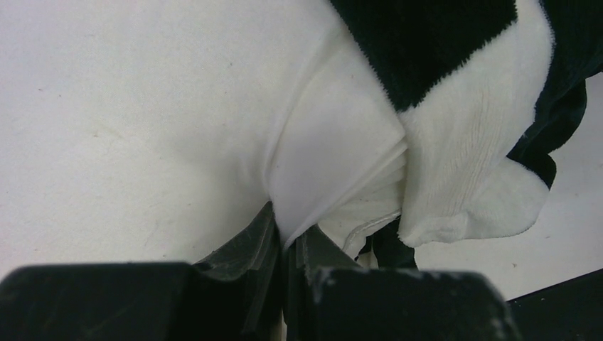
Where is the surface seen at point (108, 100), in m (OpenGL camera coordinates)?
(-0.178, 0.069, -0.283)

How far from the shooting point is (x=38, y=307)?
31 millimetres

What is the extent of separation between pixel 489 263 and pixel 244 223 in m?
0.273

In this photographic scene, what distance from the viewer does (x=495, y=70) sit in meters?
0.138

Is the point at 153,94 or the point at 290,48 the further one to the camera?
the point at 153,94

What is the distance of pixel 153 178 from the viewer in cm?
29.3

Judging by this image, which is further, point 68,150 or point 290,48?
point 68,150

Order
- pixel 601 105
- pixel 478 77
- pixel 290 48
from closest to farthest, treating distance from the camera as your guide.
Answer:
pixel 478 77
pixel 290 48
pixel 601 105

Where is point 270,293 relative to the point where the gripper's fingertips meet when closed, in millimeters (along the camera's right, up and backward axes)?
(-3, -17, 62)

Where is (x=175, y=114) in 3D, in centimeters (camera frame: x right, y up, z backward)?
(-11.5, 5.5, -28.4)

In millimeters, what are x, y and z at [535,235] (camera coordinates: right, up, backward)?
(266, -69, -344)

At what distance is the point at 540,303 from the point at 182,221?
406mm

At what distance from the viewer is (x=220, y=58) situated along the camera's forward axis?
0.870 ft

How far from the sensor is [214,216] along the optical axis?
298mm

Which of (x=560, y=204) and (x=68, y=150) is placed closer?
(x=68, y=150)

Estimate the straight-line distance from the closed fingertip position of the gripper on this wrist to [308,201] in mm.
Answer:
21

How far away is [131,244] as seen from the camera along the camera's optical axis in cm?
29.3

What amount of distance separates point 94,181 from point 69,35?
13.4cm

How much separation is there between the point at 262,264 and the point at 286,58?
0.188 meters

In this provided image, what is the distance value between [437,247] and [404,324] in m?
0.338

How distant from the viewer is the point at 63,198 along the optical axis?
0.283 m

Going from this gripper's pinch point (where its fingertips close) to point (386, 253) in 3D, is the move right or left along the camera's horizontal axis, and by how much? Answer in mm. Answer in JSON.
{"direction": "right", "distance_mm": 81}

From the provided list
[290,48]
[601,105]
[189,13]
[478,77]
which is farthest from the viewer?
[601,105]

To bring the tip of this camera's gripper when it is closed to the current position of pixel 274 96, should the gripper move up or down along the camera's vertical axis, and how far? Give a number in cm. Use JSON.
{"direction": "up", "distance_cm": 7.7}

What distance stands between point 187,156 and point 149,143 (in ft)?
0.123

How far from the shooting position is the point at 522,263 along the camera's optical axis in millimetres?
344

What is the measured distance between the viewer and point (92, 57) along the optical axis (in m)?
0.280
